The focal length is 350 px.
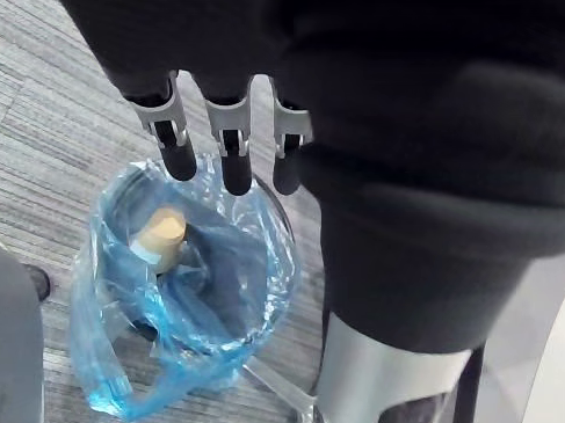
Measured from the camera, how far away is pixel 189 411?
577mm

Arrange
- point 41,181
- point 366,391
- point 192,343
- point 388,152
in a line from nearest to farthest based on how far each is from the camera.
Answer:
point 388,152 → point 366,391 → point 192,343 → point 41,181

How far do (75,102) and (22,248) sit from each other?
229mm

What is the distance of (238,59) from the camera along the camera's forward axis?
77 mm

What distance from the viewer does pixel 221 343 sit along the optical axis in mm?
363

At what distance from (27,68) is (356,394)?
0.656m

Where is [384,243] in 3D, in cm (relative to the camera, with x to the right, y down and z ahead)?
(1.8, 0.6, 6.1)

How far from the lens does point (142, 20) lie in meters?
0.070

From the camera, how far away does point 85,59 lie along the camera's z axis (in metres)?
0.587

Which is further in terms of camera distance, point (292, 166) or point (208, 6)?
point (292, 166)

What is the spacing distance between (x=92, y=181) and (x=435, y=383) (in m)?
0.588

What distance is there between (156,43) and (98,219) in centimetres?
28.9

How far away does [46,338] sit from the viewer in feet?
1.658

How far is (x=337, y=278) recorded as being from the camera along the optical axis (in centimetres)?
7.4

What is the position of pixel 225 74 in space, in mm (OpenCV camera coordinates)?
(-13, -31, 85)

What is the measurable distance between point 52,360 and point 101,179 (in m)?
0.272

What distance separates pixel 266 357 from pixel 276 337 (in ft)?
0.131

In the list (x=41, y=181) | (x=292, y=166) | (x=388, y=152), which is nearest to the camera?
(x=388, y=152)

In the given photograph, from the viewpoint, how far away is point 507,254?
0.058m

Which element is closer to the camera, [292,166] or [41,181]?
[292,166]

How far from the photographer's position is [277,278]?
413mm

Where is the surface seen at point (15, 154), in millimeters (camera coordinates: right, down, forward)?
(-372, -78, 525)

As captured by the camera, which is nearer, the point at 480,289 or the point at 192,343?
the point at 480,289
